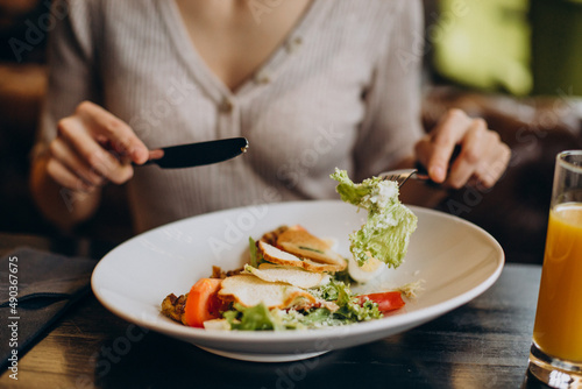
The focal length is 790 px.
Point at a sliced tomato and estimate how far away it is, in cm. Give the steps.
Position in the image: (203, 302)
Endpoints: (192, 326), (213, 278)
Apparent size = √((213 − 192)² + (326 − 278)²) = 52 px
Physical size ≈ 3.4 cm
Distance = focal length × physical size ÷ apparent size = 790 × 3.4 ÷ 52 = 51.7 cm
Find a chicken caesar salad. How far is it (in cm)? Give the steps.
Position in the image: (309, 271)
Endpoints: (176, 320), (416, 225)
Apparent size = √((416 − 176)² + (320 − 225)²) = 258 px
Physical size ≈ 17.7 cm
Distance = focal length × physical size ÷ apparent size = 790 × 17.7 ÷ 258 = 54.2 cm
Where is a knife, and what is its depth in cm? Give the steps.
Position in the image: (198, 153)
Endpoints: (144, 163), (248, 146)
Apparent size = √((248 − 144)² + (163 − 146)²) = 105 px
Physical size ≈ 8.2 cm
Distance = focal length × physical size ÷ apparent size = 790 × 8.2 ÷ 105 = 61.7 cm
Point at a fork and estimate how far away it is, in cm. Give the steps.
Position in the image: (403, 176)
Endpoints: (378, 176), (427, 176)
Apparent size = 427 − 378 = 49 px
Physical size ≈ 3.7 cm
Distance = focal length × physical size ÷ apparent size = 790 × 3.7 ÷ 49 = 59.7 cm
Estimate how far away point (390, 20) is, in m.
0.864
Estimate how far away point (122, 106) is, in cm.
82.7
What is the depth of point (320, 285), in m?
0.546
